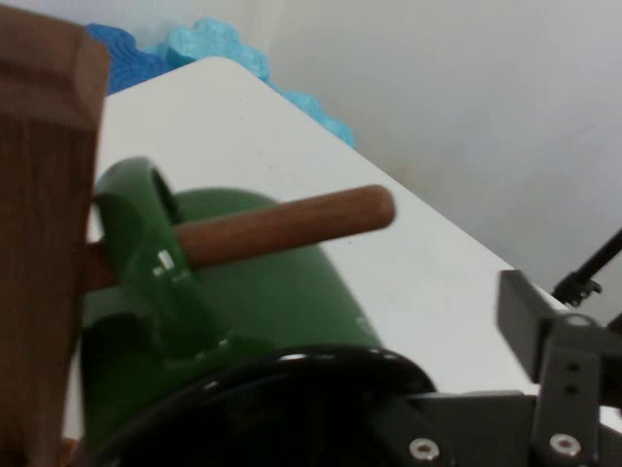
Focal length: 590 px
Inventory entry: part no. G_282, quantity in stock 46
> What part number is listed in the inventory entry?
G_282
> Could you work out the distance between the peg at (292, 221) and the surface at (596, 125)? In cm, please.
89.9 cm
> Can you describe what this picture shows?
A close-up view of a green mug with its handle hooked on a wooden peg, with black gripper parts in front and a white tabletop and pale wall behind.
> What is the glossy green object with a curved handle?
A mug
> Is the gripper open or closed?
Open
